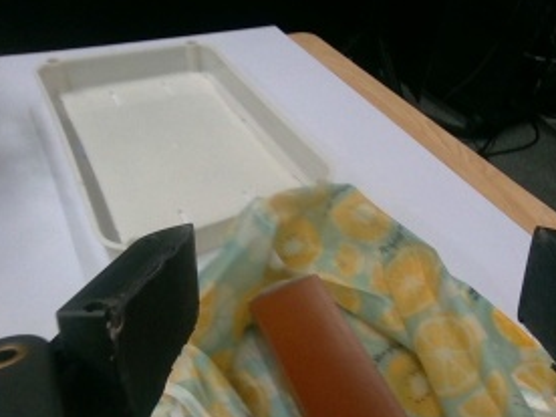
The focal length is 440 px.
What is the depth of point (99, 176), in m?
0.416
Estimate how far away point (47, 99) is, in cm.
44.1
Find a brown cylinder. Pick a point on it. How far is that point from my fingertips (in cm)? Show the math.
Where the fingertips would meet: pixel (350, 256), depth ≈ 11.2 cm
Brown cylinder: pixel (339, 383), depth ≈ 23.8 cm
Forward = object depth − fingertip depth = 23.8 − 11.2 = 12.6 cm
Right of the fingertips ≈ 0.4 cm
Down from the fingertips ≈ 7.6 cm
Total distance = √(forward² + right² + down²) = √(12.6² + 0.4² + 7.6²) = 14.7 cm
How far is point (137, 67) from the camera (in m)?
0.539
